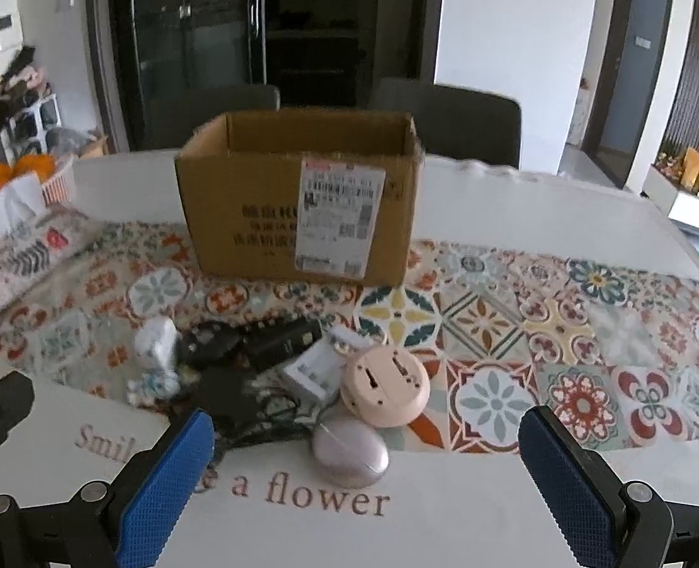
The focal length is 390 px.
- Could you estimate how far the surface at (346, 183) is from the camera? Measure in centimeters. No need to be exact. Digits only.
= 35
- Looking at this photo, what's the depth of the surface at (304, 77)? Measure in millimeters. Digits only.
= 2431
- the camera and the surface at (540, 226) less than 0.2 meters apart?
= no
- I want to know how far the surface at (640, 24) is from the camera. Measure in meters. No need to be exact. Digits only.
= 2.23
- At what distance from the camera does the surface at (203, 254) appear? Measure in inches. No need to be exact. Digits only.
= 16
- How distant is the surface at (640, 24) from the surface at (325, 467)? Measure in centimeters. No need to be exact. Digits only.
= 425
